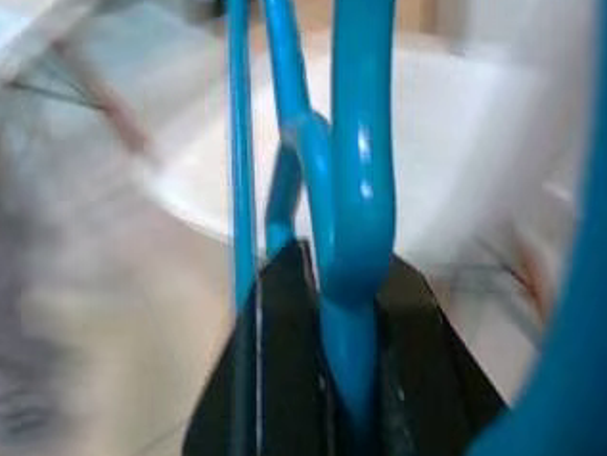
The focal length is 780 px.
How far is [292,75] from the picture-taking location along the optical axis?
113mm

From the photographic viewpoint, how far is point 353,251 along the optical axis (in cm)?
7.5

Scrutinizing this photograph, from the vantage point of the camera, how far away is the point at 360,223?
75 millimetres

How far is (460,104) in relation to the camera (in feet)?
3.045

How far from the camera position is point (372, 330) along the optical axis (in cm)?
7.8

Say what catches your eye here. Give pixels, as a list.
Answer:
- blue hanger [353, 94]

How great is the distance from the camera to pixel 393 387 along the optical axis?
0.236 ft

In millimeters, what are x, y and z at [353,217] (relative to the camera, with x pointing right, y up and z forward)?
(5, 1, 75)

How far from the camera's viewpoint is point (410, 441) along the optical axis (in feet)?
0.222

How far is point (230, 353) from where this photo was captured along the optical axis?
7.9 centimetres

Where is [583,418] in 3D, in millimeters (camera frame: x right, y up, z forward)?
(19, -13, 55)
